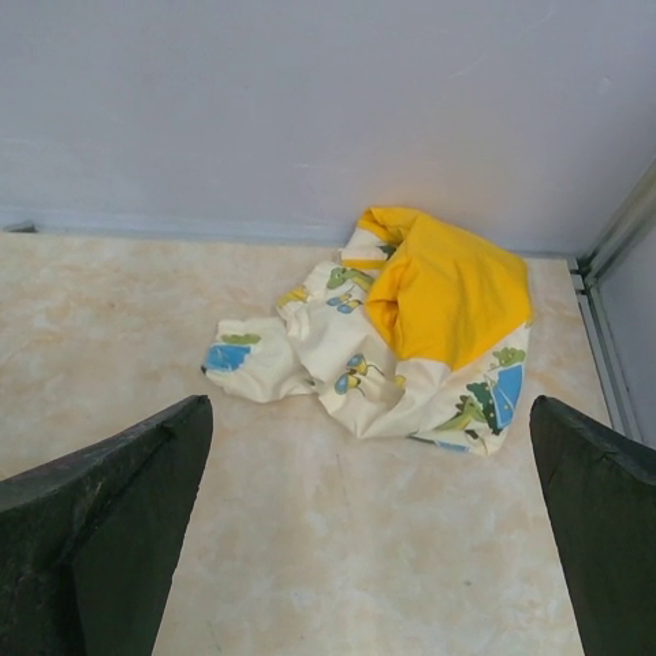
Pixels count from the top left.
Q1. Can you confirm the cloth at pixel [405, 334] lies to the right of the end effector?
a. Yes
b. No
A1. a

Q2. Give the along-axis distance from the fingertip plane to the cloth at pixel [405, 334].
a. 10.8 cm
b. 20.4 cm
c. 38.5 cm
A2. b

